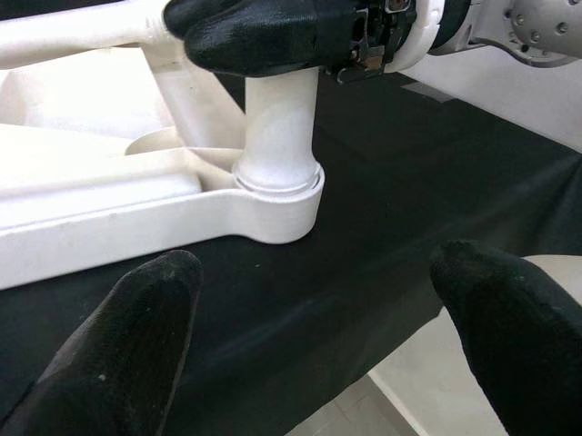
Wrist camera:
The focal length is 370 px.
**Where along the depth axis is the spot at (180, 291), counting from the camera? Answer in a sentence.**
The distance between the lens and the spot at (180, 291) is 82mm.

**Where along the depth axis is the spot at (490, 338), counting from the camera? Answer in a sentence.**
The distance between the lens and the spot at (490, 338) is 77mm.

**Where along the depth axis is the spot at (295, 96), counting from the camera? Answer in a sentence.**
The distance between the lens and the spot at (295, 96) is 175mm.

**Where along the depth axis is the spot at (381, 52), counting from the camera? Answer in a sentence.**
The distance between the lens and the spot at (381, 52) is 161mm.

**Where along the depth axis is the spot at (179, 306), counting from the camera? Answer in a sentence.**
The distance between the lens and the spot at (179, 306) is 80mm.

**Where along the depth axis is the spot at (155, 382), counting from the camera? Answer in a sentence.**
The distance between the lens and the spot at (155, 382) is 69mm.

